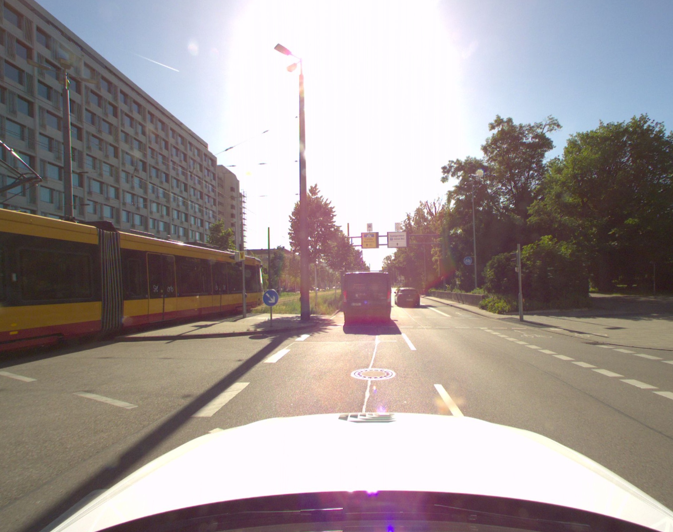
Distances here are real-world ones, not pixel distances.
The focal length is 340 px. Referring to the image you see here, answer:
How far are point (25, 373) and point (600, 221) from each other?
4443cm

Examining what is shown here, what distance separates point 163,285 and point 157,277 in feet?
1.31

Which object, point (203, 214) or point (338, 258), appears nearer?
point (338, 258)

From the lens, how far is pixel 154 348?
29.8ft

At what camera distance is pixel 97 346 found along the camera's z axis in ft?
31.3

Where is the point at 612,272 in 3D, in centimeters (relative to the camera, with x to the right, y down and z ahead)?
(3580, 74, 4162)

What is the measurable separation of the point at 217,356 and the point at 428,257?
48.4 meters

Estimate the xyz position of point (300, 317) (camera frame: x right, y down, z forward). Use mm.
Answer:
(-1681, 2527, 17114)

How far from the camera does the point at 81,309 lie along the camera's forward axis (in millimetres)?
9738

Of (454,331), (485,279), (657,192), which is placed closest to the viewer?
(454,331)

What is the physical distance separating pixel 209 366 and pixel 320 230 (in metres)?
15.5

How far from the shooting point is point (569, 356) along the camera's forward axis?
273 inches

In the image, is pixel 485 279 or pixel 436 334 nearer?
pixel 436 334

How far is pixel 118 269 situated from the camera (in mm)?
11214

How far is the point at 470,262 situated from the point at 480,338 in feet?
54.1

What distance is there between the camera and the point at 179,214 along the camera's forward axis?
214ft

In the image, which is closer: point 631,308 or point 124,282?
point 124,282

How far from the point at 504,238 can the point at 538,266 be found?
22.9 ft

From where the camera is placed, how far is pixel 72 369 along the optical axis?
22.8ft

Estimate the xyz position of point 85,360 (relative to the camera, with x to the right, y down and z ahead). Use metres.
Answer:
(-5.26, 1.99, 7.59)

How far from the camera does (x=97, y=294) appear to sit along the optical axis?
1023 cm

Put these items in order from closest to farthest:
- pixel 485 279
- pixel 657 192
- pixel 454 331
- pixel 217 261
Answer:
pixel 454 331
pixel 217 261
pixel 485 279
pixel 657 192

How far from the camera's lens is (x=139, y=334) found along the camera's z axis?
1080 centimetres
